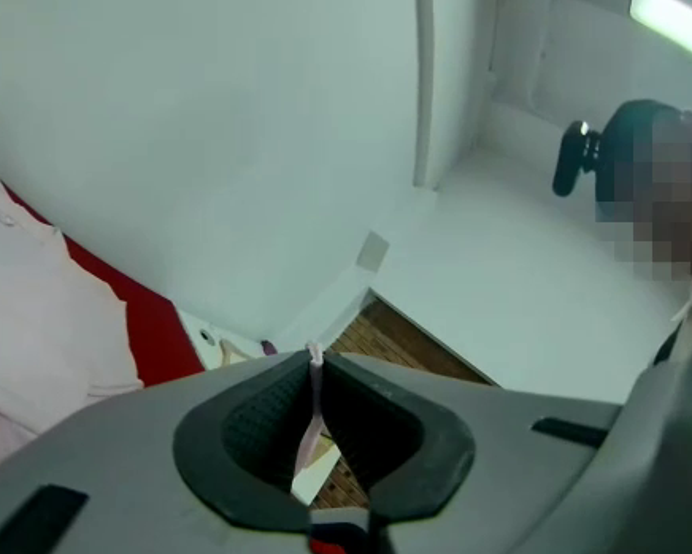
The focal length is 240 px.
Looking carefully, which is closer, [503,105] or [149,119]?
[149,119]

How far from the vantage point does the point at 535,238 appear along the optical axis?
1432 millimetres

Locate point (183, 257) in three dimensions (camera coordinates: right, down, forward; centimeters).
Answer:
(-44.0, -4.0, 56.3)

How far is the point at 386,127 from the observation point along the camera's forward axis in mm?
916

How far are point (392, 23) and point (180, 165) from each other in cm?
86.9

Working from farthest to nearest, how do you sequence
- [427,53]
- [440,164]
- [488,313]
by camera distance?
[440,164] → [488,313] → [427,53]

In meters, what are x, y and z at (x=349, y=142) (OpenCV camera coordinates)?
(0.025, -0.496, 0.800)

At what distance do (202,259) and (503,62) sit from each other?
228.2 centimetres

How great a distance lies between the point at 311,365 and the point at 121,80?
538mm

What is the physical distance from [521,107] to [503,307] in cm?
151.5

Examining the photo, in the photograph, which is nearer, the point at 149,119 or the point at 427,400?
the point at 427,400

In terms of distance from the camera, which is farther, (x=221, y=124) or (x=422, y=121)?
(x=422, y=121)

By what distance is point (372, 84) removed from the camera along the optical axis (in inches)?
27.52

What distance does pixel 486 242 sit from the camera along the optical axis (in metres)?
1.471

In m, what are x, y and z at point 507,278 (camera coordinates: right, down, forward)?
(0.978, 0.035, 1.361)

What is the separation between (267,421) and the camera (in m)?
0.079

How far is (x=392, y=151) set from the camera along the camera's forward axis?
1074mm

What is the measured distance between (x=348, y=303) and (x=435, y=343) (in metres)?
0.574

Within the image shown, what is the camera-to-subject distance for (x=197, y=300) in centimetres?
69.2

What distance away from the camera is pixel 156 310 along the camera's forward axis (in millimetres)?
492

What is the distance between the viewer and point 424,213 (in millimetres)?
1489

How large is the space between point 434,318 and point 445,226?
62.8 centimetres

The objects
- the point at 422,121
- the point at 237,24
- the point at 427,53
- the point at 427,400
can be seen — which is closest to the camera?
the point at 427,400
